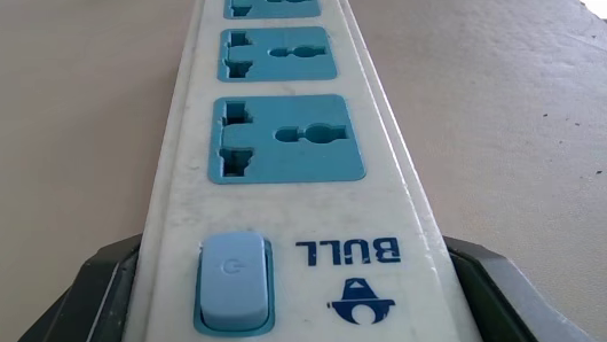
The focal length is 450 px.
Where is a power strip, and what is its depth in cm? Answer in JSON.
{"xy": [292, 166], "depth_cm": 9.3}
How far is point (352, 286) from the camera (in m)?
0.073
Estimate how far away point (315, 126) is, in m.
0.103
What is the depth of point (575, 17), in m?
0.224
